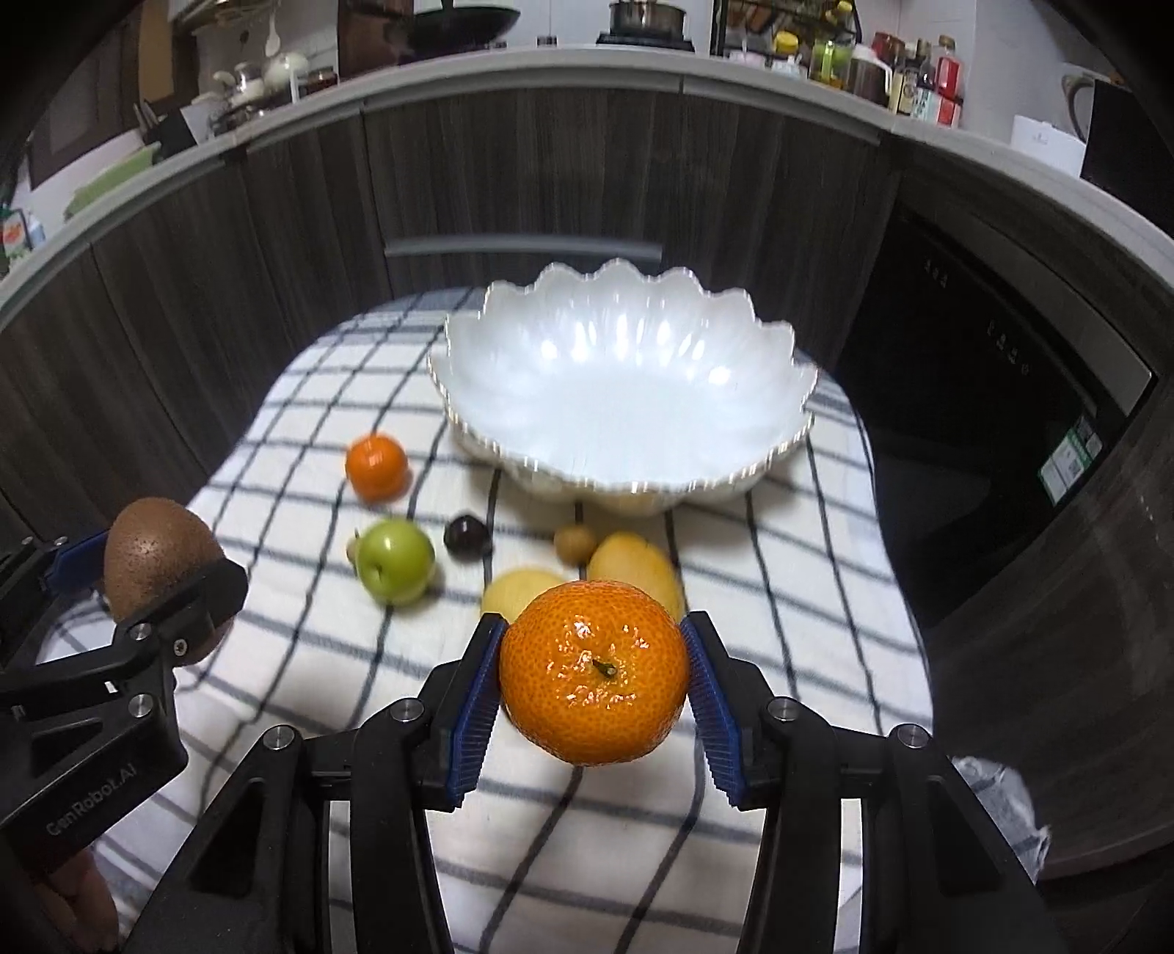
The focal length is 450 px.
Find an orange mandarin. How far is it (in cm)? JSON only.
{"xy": [596, 671], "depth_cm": 8.9}
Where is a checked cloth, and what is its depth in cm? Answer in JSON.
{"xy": [602, 829], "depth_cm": 18.1}
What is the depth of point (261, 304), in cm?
84.9
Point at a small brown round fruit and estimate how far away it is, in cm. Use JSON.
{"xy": [575, 542], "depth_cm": 26.7}
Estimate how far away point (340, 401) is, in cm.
37.1
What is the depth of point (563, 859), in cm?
17.0
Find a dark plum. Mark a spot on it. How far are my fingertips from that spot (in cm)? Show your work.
Where the fingertips would meet: pixel (596, 630), depth ~ 12.9 cm
Dark plum: pixel (469, 537), depth ~ 26.7 cm
Forward = object depth - fingertip depth = 26.7 - 12.9 = 13.8 cm
Right of the fingertips ~ -7.6 cm
Down from the fingertips ~ -1.7 cm
Distance = sqrt(forward**2 + right**2 + down**2) = sqrt(13.8**2 + (-7.6)**2 + (-1.7)**2) = 15.8 cm
